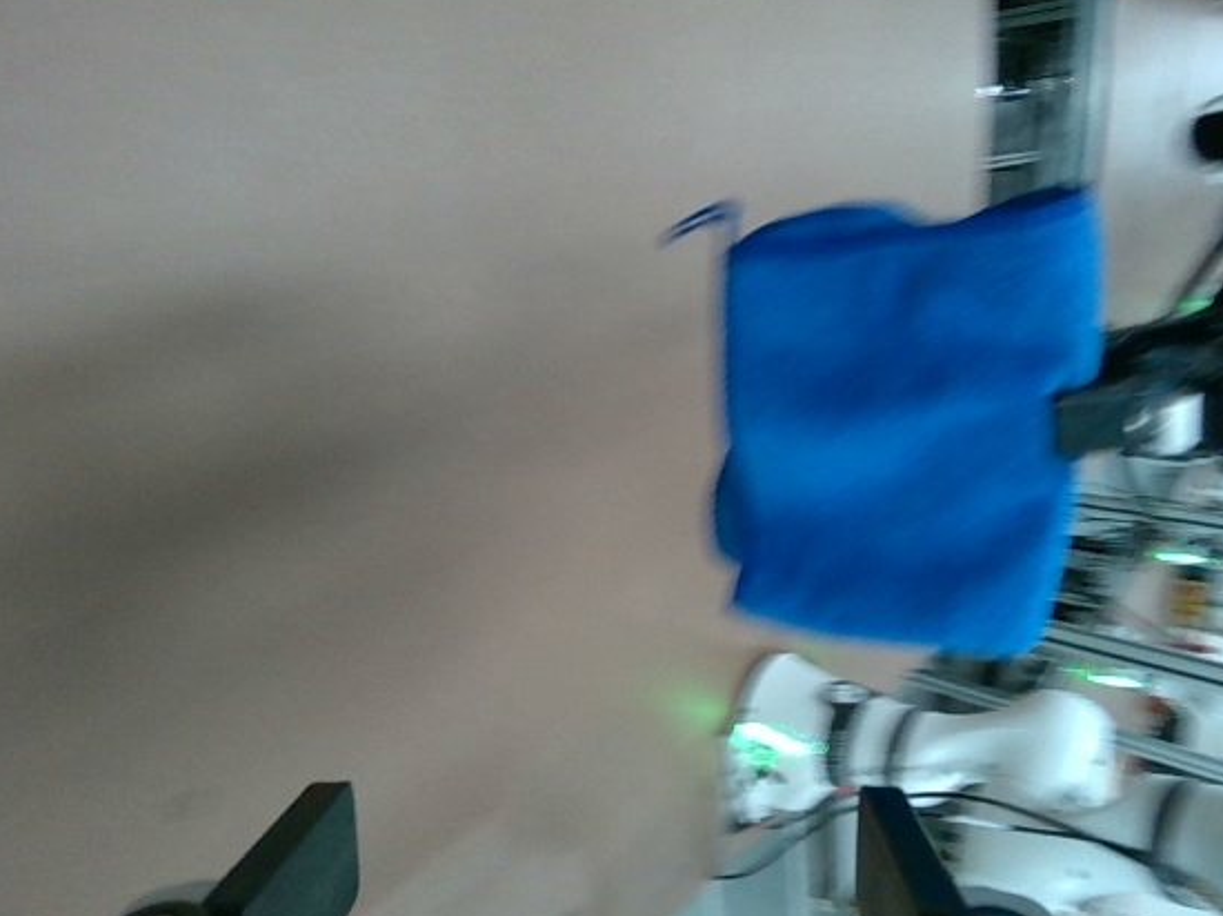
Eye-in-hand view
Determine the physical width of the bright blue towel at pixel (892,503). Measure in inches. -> I'd say 4.6 in.
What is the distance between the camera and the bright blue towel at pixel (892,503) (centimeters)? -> Somewhere near 32.3 cm.
